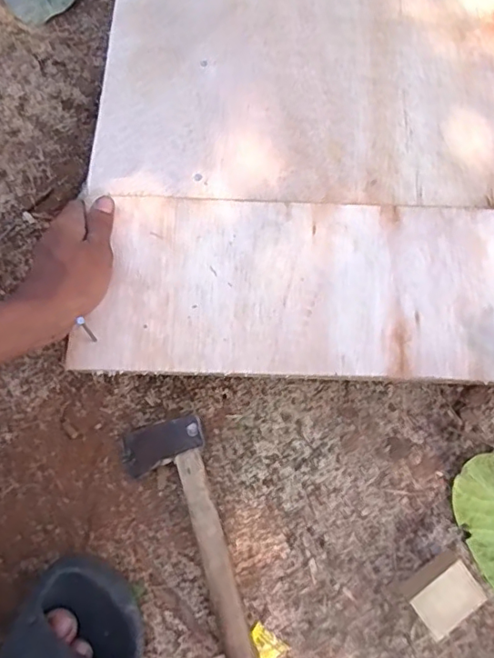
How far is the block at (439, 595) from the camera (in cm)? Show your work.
Endpoints: (417, 615), (472, 573)
Real size: about 5.9 cm
Size in the image = sqrt((472 - 417)^2 + (615 - 573)^2) = 69 px
Focal length: about 520 px
Depth = focal length * real size / size in the image = 520 * 5.9 / 69 = 44.5 cm
